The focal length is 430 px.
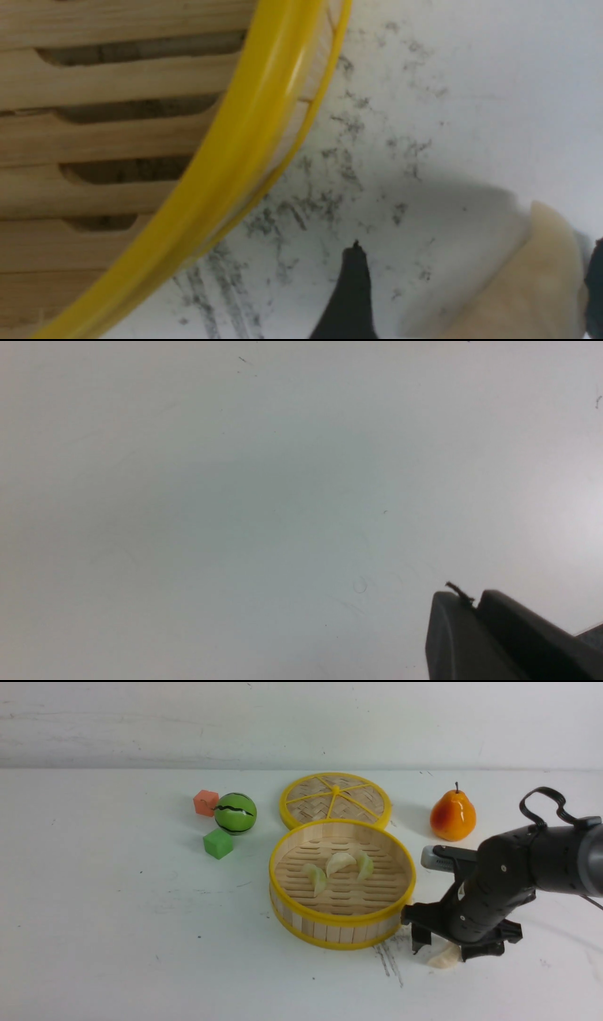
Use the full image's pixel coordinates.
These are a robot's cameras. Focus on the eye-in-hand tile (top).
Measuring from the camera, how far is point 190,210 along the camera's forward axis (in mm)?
63

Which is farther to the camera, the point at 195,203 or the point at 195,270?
the point at 195,270

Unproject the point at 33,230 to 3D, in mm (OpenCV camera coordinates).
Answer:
(-71, 13, 109)

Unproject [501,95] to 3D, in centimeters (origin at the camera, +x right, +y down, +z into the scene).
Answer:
(5.3, -2.3, 11.9)

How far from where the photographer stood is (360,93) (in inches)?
4.84

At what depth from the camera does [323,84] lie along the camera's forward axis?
120 mm

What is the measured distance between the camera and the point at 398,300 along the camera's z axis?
13.0 centimetres

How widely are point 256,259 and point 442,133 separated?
0.068m

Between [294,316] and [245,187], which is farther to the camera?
[294,316]

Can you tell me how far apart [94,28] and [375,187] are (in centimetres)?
8.3

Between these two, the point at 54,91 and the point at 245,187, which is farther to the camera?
the point at 54,91

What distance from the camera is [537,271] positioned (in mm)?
119

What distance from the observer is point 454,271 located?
0.127m

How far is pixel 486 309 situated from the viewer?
12.4cm

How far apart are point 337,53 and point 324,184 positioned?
0.038 meters

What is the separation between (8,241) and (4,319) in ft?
0.071

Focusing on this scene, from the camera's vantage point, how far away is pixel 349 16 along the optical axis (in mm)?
119

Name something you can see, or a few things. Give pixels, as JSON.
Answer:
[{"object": "dumpling", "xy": [533, 291]}]
